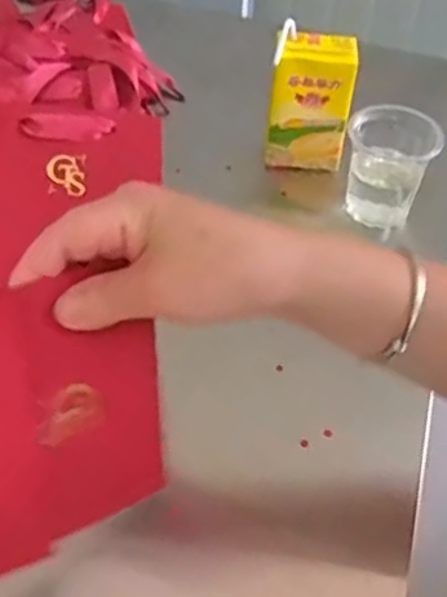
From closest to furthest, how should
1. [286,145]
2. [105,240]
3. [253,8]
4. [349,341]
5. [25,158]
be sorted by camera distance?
[105,240]
[349,341]
[25,158]
[286,145]
[253,8]

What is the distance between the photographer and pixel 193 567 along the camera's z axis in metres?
0.501

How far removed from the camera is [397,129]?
57.7 centimetres

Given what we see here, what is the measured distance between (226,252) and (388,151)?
31.9cm

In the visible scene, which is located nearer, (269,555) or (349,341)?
(349,341)

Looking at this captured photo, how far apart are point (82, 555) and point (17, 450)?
15.8 centimetres

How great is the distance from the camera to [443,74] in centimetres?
82.0

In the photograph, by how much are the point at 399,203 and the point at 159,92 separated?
262 millimetres

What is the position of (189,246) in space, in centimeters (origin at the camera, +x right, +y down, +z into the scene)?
(-1.5, -2.3, 31.6)

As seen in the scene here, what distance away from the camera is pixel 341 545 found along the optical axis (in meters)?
0.541

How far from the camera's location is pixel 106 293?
0.327m

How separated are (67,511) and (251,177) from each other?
1.166 ft

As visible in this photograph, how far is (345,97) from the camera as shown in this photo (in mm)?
575

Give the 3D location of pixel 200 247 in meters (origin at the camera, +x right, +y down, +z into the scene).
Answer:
(-0.010, -0.022, 0.316)

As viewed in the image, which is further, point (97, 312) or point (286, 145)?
point (286, 145)

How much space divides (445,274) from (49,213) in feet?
0.988

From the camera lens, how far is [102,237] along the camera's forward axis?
322 mm

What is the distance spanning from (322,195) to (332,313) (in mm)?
328

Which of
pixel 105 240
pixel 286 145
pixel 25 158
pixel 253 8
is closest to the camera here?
pixel 105 240

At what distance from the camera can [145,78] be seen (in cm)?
67.1

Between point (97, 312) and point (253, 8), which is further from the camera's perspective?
point (253, 8)

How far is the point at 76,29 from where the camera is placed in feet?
2.283

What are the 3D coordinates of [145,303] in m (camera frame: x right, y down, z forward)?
(-0.035, 0.002, 0.328)
